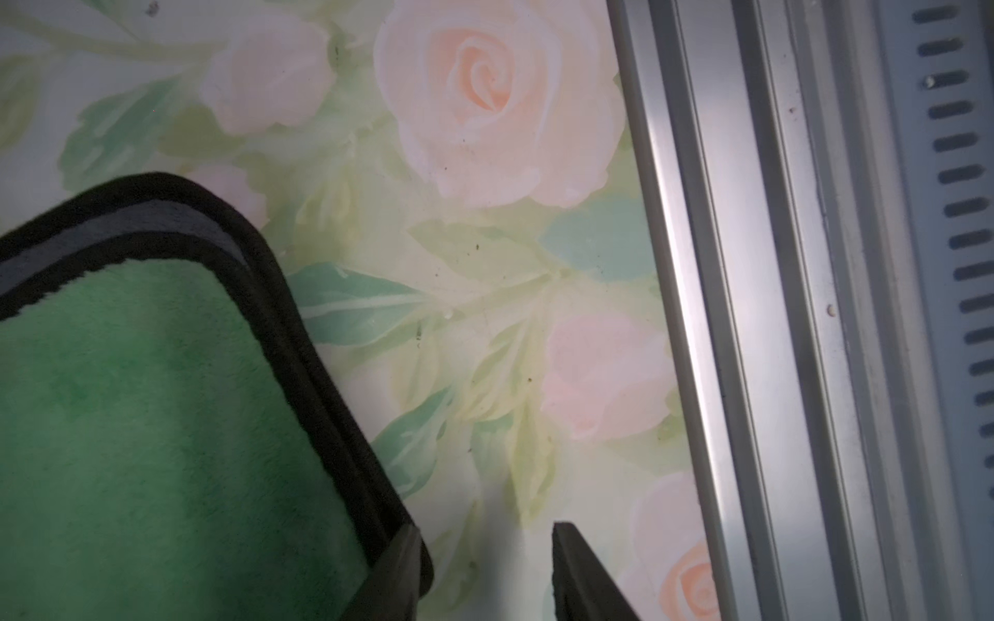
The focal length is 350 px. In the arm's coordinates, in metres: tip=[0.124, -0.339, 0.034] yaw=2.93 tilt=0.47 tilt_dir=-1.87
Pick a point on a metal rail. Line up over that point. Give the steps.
Metal rail: pixel (753, 269)
Spot straight below the gripper: (487, 480)
Gap right in the picture ≈ 0.097 m
Gap up in the picture ≈ 0.068 m
Picture right, in the arm's axes = (cos(yaw), sin(yaw)) = (cos(2.93), sin(2.93)) = (-0.978, 0.210)
Picture up, in the arm's axes = (-sin(yaw), cos(yaw)) = (-0.210, -0.978)
Move = gap right × picture right + gap up × picture up = 0.097 × (-0.978, 0.210) + 0.068 × (-0.210, -0.978) = (-0.109, -0.046) m
Target = tip + move = (0.124, -0.339) + (-0.109, -0.046) = (0.015, -0.385) m
Distance to move = √((-0.109)² + (-0.046)²) = 0.118 m
Lined up before the move (within 0.02 m)? 0.118 ≥ 0.02, so no
